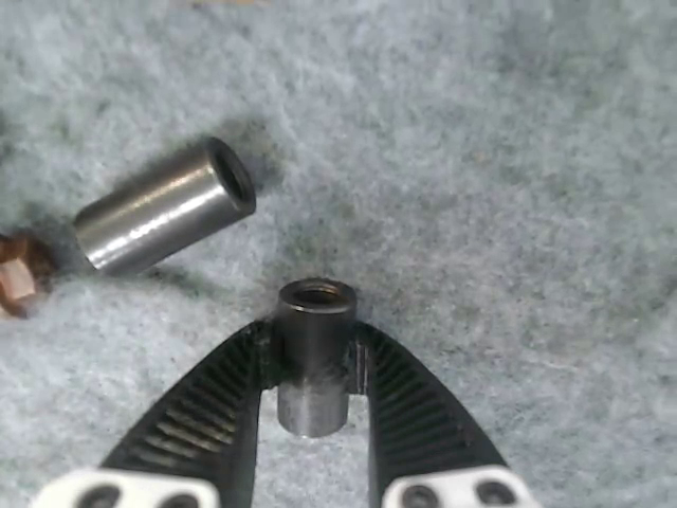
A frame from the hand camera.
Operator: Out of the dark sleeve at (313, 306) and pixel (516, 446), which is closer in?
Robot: Pretty sure it's the dark sleeve at (313, 306).
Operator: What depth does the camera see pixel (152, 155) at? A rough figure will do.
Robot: 107 millimetres or so.
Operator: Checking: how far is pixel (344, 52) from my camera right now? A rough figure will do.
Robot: Estimated at 99 millimetres.
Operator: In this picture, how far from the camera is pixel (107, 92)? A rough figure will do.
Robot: It's about 103 millimetres away.
